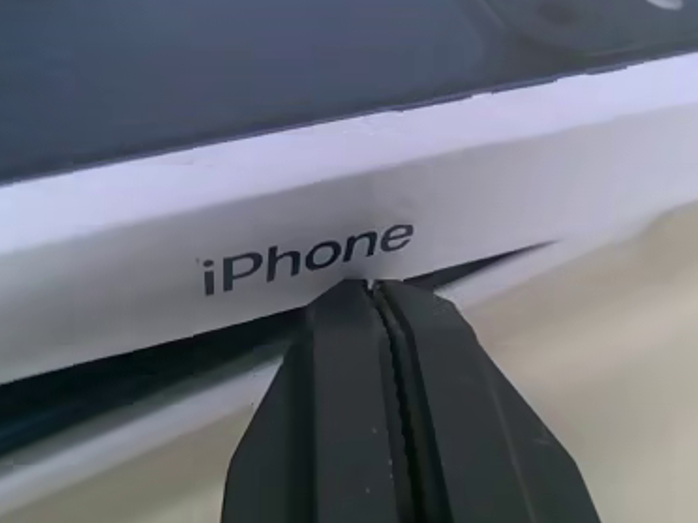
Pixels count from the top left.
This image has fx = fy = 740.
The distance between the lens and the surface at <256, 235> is 0.09 m.
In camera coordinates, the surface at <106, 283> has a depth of 0.08 m.
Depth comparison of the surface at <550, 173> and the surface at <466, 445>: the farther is the surface at <550, 173>.
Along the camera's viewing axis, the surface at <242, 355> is 0.10 m out.
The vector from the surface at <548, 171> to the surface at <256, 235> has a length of 0.04 m.
